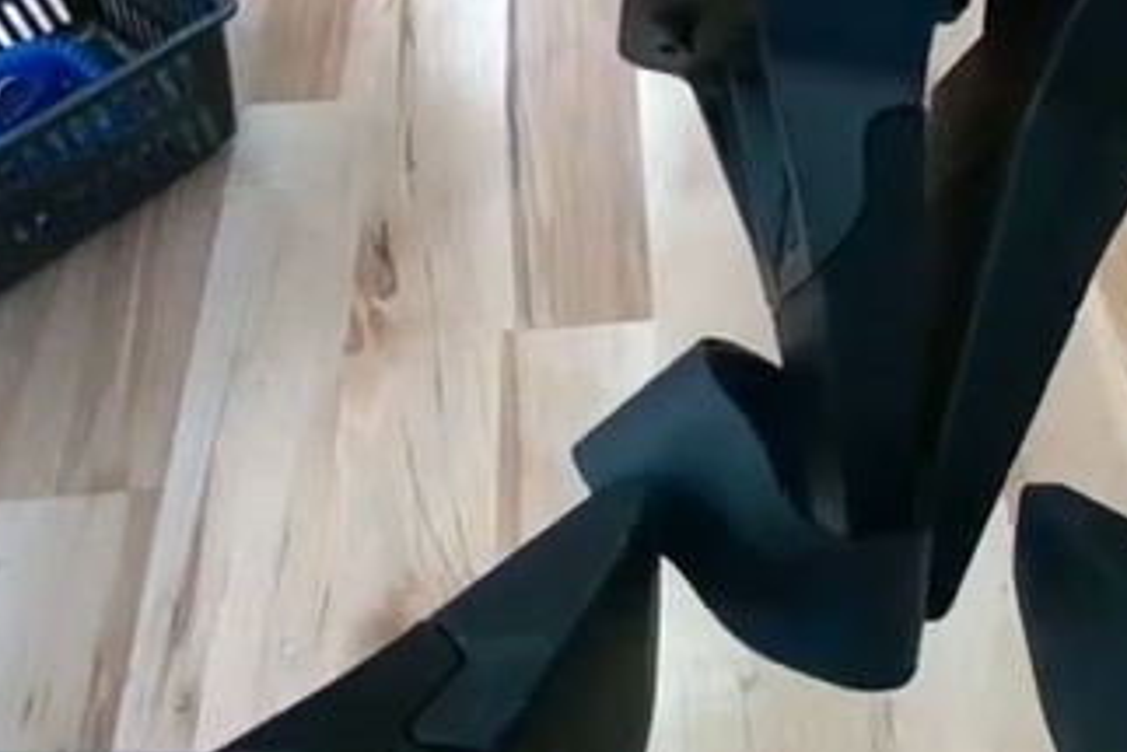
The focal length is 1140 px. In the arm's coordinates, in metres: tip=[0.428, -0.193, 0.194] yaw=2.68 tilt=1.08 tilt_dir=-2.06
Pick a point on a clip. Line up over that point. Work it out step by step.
Clip: pixel (799, 536)
Going straight down, the gripper lands at: (840, 549)
Offset right in the picture ≈ -0.004 m
Offset up in the picture ≈ 0.000 m
Picture right, in the arm's axes = (cos(yaw), sin(yaw)) = (cos(2.68), sin(2.68)) = (-0.895, 0.445)
Picture up, in the arm's axes = (-sin(yaw), cos(yaw)) = (-0.445, -0.895)
Move = offset right * picture right + offset up * picture up = -0.004 * (-0.895, 0.445) + 0.000 * (-0.445, -0.895) = (0.004, -0.002) m
Target = tip + move = (0.428, -0.193) + (0.004, -0.002) = (0.432, -0.195) m
Length of the move = sqrt(0.004^2 + (-0.002)^2) = 0.004 m
Lined up before the move (within 0.02 m)? 0.004 < 0.02, so yes
